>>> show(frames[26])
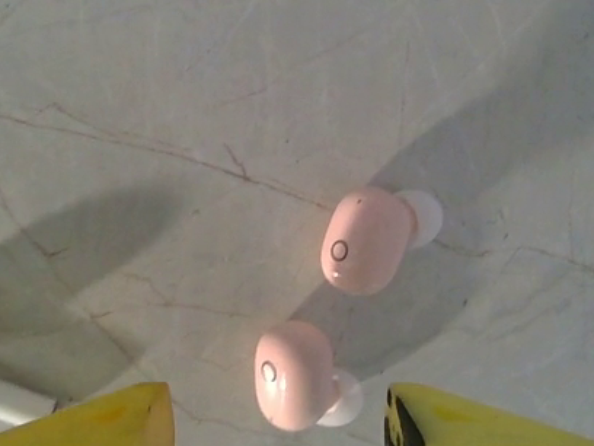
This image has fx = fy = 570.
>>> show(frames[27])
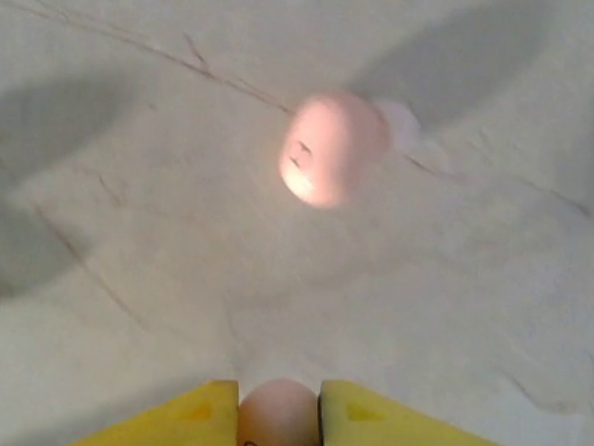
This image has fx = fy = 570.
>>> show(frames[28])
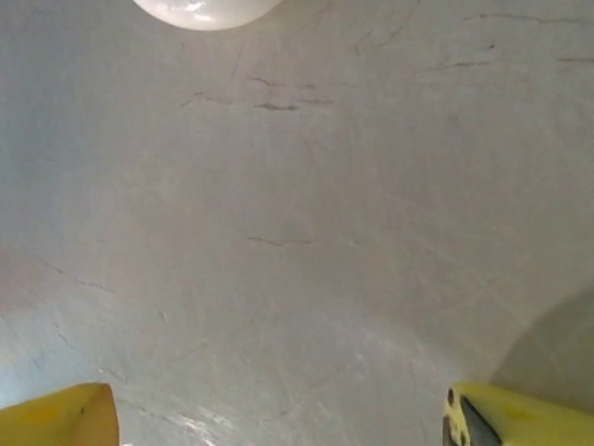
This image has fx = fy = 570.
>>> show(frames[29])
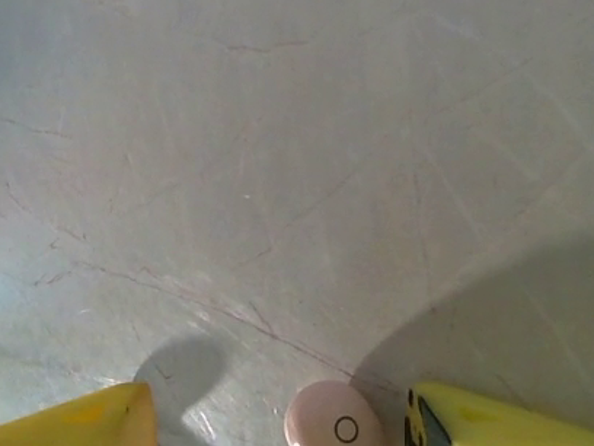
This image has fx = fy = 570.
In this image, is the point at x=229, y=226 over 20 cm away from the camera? no
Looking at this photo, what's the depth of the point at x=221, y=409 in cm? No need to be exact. 13
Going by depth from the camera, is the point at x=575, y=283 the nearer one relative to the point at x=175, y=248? yes
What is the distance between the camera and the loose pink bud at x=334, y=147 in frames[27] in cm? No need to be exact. 10
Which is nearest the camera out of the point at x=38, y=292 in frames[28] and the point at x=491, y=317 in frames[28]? point at x=491, y=317 in frames[28]
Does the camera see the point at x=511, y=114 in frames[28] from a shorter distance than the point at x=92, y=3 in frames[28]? yes
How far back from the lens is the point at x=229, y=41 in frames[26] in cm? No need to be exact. 11
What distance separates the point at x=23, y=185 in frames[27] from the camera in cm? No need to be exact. 10
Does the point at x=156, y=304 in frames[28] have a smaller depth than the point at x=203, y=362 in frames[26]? no
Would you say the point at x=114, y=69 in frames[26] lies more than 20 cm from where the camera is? no
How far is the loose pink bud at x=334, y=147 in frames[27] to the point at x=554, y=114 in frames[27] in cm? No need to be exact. 6
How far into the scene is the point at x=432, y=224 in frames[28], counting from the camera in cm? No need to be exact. 9
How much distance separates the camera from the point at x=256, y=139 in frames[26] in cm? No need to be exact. 11
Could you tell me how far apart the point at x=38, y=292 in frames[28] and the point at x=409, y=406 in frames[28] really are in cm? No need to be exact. 13
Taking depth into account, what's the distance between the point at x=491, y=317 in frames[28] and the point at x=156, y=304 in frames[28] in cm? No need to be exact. 8
